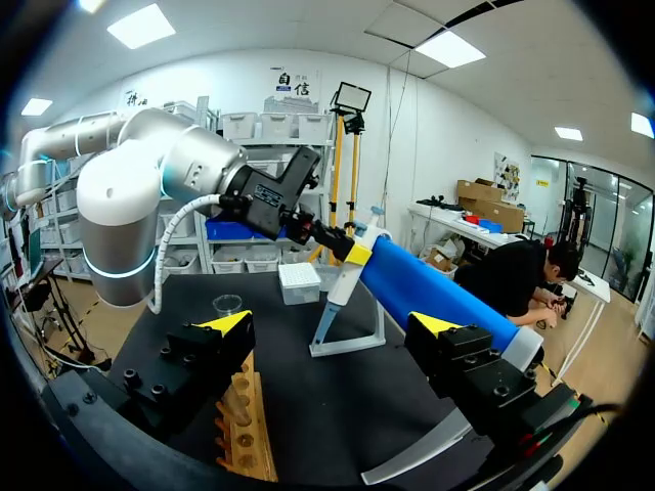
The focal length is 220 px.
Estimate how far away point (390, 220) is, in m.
2.731
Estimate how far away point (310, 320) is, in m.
0.507
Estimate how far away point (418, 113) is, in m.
2.391
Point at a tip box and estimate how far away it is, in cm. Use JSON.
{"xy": [300, 283], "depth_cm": 55.8}
